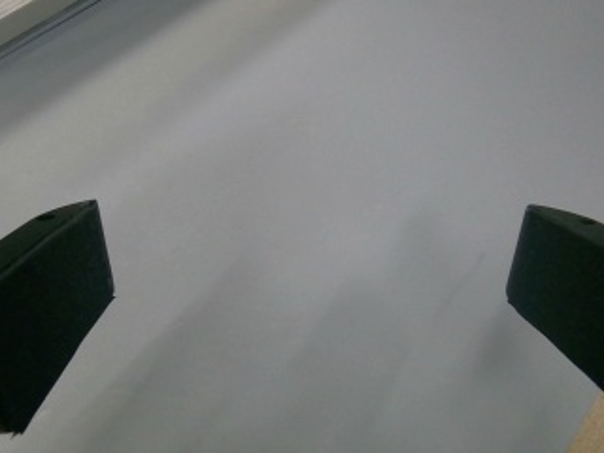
**Question:** Distance from camera to the point at (542, 182): does it exceed 370 mm? Write 1 for yes and 0 for no.
**Answer:** 0

**Question:** What's the camera depth reading for the point at (314, 240)? In millimeters, please.
**Answer:** Roughly 138 mm.

**Question:** Quick one: the point at (425, 89) or the point at (42, 433), which is farther out from the camera?
**Answer:** The point at (425, 89).

**Question:** Camera distance of the point at (520, 431)? In millimeters, please.
**Answer:** Roughly 112 mm.

